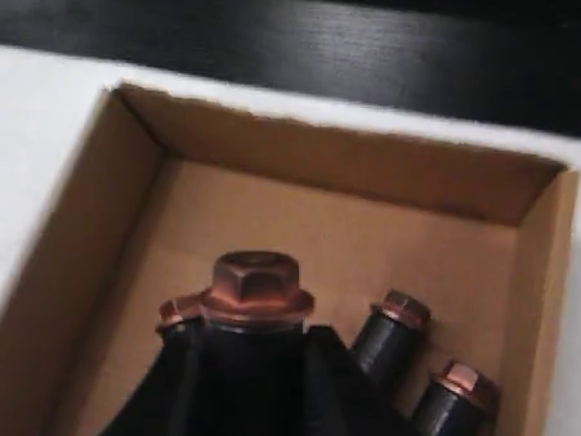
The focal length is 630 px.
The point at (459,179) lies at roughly 224 millimeters from the camera.
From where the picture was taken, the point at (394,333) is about 223 millimeters away.
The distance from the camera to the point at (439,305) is 236 millimeters.
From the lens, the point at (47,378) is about 234 millimeters away.
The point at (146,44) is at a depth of 310 millimeters.
